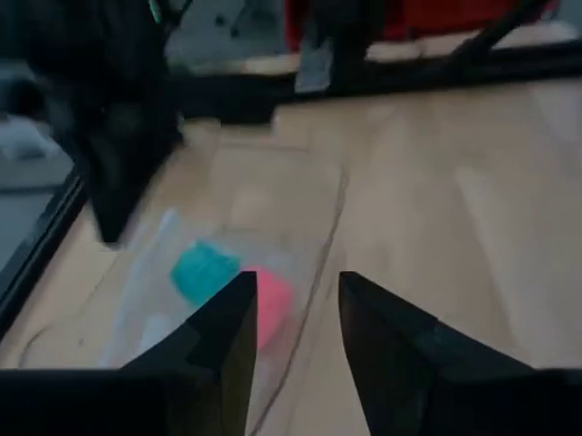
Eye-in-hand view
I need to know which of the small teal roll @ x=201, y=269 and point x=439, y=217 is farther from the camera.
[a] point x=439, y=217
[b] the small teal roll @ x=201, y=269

[a] point x=439, y=217

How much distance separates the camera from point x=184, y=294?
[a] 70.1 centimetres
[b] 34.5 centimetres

[b] 34.5 centimetres

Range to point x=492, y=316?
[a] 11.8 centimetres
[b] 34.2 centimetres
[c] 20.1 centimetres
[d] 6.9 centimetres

[b] 34.2 centimetres

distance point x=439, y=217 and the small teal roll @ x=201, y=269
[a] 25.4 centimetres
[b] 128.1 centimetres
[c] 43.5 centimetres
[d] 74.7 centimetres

[a] 25.4 centimetres

